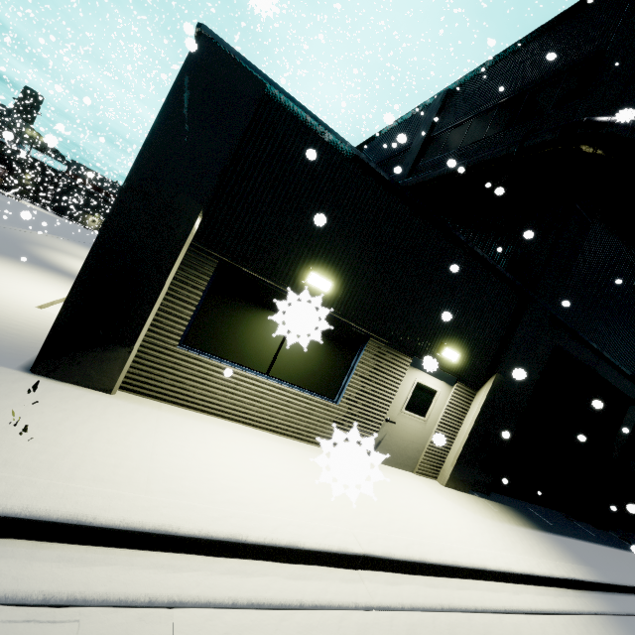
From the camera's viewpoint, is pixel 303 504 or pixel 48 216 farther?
pixel 48 216

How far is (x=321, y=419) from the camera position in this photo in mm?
6004

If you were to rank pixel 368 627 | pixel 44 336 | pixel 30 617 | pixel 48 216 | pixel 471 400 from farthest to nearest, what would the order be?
pixel 48 216
pixel 471 400
pixel 44 336
pixel 368 627
pixel 30 617

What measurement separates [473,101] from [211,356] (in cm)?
1492

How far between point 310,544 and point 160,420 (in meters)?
2.49

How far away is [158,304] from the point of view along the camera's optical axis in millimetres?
4438

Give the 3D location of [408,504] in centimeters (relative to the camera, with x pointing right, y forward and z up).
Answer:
(155, 543, -320)

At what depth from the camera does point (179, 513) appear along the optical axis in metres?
2.82

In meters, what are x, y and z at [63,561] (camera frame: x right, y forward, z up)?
(-1.79, 2.24, -1.72)

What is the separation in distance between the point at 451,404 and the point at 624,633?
425cm

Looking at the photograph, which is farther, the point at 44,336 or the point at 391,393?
the point at 391,393

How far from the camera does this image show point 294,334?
0.72 m

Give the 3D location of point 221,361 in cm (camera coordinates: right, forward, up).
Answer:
(-155, 515, -72)

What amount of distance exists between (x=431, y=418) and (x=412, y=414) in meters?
0.60

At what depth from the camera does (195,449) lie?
3996 mm

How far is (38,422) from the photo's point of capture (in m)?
3.17

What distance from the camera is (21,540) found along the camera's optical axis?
223 centimetres

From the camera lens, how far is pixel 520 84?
11.1m

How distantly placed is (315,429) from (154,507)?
3.53m

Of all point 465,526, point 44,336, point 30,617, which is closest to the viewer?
point 30,617

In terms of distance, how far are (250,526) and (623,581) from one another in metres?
8.59

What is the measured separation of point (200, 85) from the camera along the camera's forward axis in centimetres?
418

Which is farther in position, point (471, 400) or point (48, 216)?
point (48, 216)
